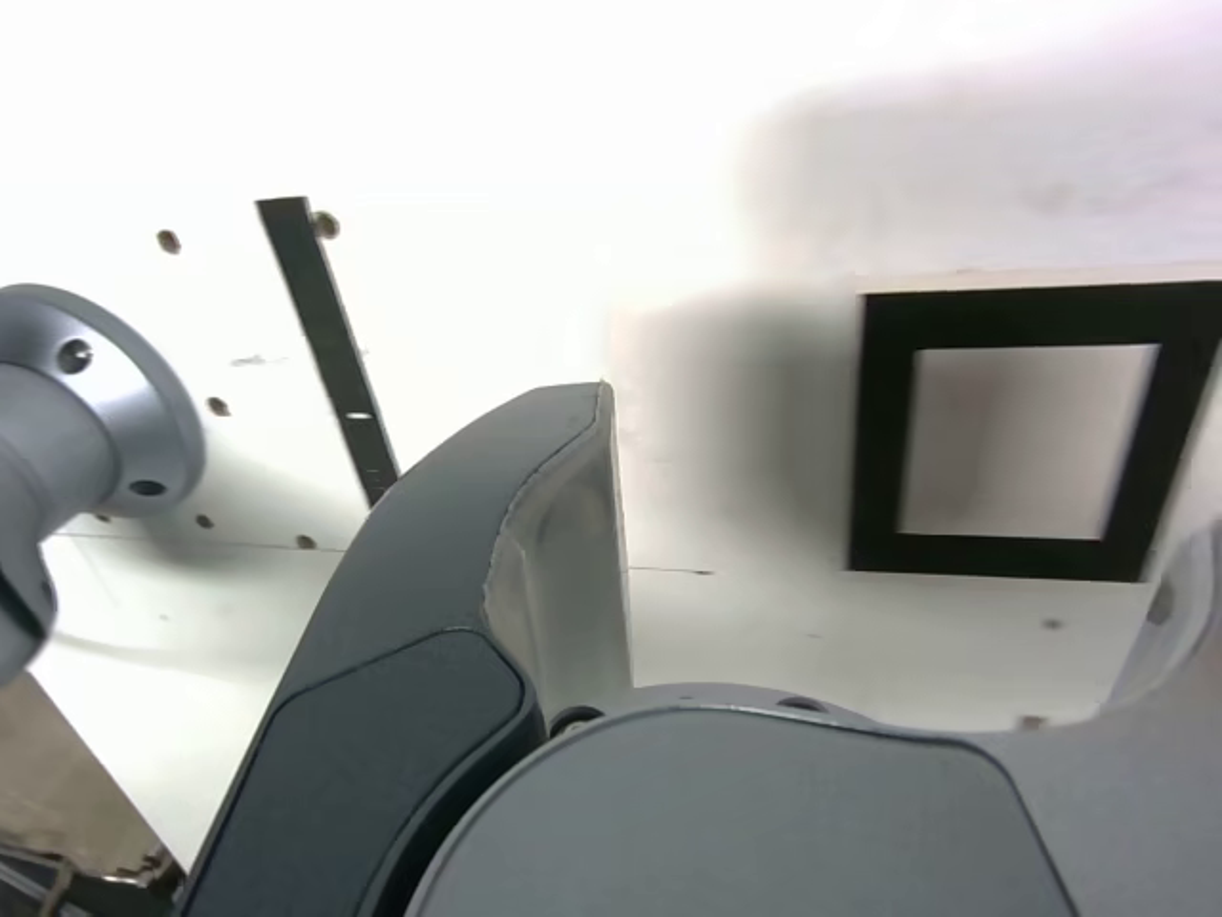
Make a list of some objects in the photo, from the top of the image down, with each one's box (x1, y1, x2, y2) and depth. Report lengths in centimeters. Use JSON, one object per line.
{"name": "black strip", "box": [258, 197, 399, 506], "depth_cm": 25.3}
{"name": "black square frame", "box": [848, 281, 1222, 583], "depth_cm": 20.2}
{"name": "black strip", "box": [867, 281, 1222, 350], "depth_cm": 20.5}
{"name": "black strip", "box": [850, 306, 915, 569], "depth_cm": 22.9}
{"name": "black strip", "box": [1104, 336, 1218, 579], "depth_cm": 20.9}
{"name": "black strip", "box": [853, 533, 1127, 581], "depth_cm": 26.2}

